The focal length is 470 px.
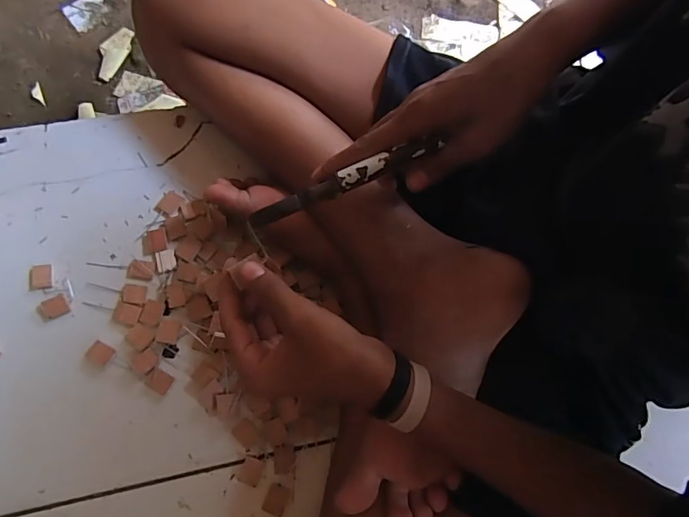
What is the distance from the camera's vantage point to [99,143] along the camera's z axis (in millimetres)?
516

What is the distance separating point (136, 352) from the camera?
451mm

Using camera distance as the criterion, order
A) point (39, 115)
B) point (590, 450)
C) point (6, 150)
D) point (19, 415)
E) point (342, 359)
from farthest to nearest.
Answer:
1. point (39, 115)
2. point (6, 150)
3. point (19, 415)
4. point (590, 450)
5. point (342, 359)

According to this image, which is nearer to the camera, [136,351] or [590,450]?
[590,450]

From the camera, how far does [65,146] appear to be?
0.512 meters

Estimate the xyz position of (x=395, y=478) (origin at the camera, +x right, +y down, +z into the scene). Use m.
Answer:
(0.040, 0.173, 0.363)

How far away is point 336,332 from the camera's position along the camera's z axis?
0.311m

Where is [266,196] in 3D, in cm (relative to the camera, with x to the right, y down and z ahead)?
(-7.6, -5.9, 45.4)

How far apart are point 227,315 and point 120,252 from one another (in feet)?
0.710

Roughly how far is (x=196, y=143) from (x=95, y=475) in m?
0.356

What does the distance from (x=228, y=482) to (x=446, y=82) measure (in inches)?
15.31

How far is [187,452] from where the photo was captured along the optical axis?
1.418 feet

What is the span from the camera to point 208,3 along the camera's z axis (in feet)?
1.426

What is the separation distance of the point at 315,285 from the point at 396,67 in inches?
8.81

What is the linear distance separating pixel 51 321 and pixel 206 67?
0.292 metres

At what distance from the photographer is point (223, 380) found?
452 millimetres

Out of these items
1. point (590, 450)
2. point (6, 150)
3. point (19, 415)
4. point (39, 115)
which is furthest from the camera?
point (39, 115)

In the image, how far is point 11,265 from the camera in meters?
0.464

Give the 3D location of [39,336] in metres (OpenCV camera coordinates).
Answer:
(-0.299, 0.076, 0.446)

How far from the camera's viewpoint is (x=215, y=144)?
1.749 ft

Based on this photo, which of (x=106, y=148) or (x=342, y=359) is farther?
(x=106, y=148)

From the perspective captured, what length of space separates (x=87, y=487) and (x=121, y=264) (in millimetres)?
214

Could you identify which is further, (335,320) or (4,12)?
(4,12)
